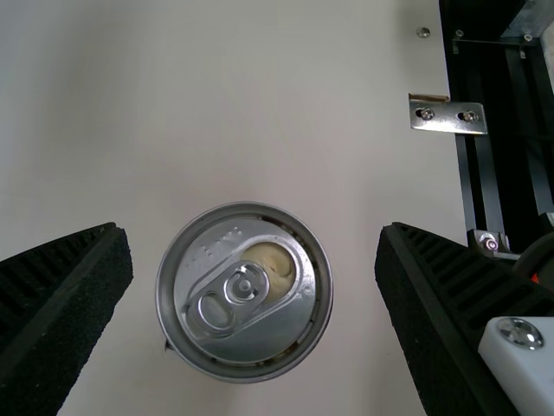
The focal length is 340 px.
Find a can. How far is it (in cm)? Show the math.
Position in the image: (245, 283)
Opposite edges: (204, 372), (284, 211)
Apparent size = √((284 - 204)² + (372 - 211)²) = 180 px
Actual size ≈ 13.0 cm
Depth = focal length · actual size / apparent size = 340 · 13.0 / 180 = 24.6 cm
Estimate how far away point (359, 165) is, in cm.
29.2
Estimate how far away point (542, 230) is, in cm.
27.9
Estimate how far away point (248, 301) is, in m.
0.245
